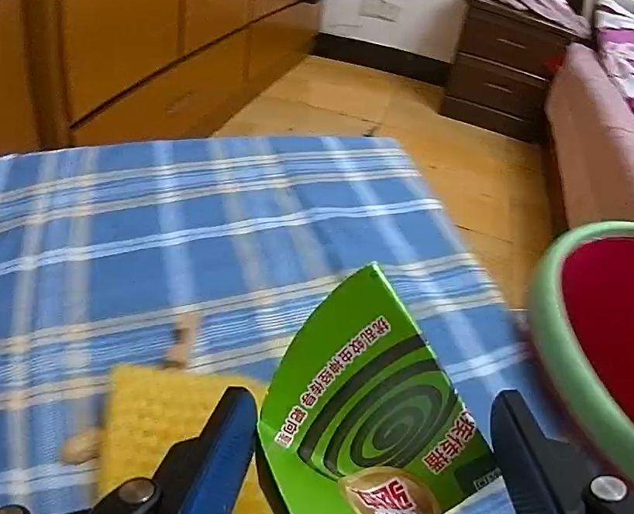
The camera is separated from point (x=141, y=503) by 7.2 cm.
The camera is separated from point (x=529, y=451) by 8.4 cm.
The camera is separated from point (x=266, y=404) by 12.2 cm.
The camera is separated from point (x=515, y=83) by 165.7 cm.
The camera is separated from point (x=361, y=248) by 32.8 cm.
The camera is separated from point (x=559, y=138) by 136.9 cm.
